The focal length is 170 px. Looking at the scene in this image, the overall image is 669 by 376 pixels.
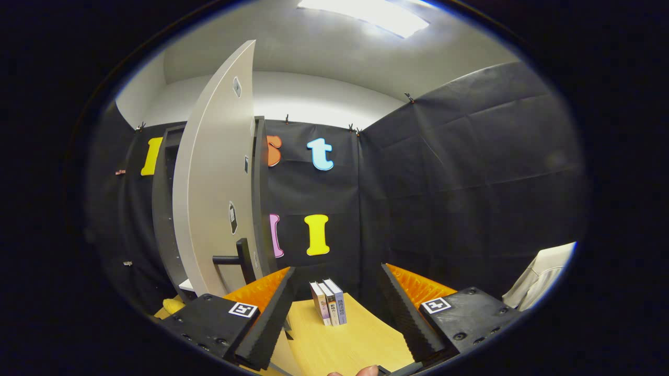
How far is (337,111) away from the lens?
133.6 cm

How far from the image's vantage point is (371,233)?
1028 millimetres

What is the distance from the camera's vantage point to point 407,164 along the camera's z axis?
79.5 cm

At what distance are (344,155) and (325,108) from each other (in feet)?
1.870

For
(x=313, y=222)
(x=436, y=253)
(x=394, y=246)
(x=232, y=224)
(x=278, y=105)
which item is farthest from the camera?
(x=278, y=105)

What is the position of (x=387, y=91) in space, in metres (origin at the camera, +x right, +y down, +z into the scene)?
(0.691, -1.531, 1.790)

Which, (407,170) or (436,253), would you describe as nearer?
(436,253)

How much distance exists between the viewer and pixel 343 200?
110.1 centimetres

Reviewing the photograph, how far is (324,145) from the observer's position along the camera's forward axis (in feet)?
3.671

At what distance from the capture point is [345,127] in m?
1.281

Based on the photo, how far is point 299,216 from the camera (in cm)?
95.5

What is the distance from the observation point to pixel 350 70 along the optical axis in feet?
4.689

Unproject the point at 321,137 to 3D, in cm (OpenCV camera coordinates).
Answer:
(-10.4, -44.6, 113.5)

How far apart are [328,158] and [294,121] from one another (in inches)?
16.55

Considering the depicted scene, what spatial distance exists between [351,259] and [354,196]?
0.494 metres

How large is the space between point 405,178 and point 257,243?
74.7cm

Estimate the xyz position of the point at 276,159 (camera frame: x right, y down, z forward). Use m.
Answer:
(-0.363, -0.224, 0.956)

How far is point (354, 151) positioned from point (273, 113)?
0.735 meters

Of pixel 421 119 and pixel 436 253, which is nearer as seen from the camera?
pixel 436 253

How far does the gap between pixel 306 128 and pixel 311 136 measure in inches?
3.21

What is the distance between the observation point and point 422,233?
681mm

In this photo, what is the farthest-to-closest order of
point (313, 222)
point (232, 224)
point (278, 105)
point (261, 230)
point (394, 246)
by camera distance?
point (278, 105) > point (313, 222) > point (394, 246) > point (261, 230) > point (232, 224)
